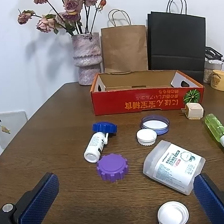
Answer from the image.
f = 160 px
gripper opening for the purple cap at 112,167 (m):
0.051
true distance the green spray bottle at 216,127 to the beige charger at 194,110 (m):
0.087
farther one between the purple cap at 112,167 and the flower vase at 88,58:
flower vase
